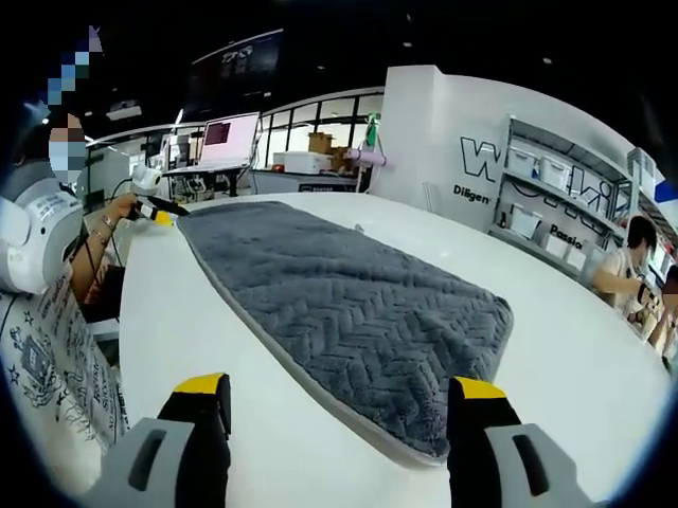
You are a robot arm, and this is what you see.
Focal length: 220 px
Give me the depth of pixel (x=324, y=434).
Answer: 12.1 cm.
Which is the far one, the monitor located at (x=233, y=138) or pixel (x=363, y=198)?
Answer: Pixel (x=363, y=198).
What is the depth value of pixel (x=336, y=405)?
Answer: 14.0 cm.
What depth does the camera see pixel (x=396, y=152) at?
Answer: 253.3 cm.
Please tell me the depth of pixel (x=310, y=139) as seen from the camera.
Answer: 270.4 cm.
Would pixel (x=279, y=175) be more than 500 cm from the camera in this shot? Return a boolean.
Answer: False
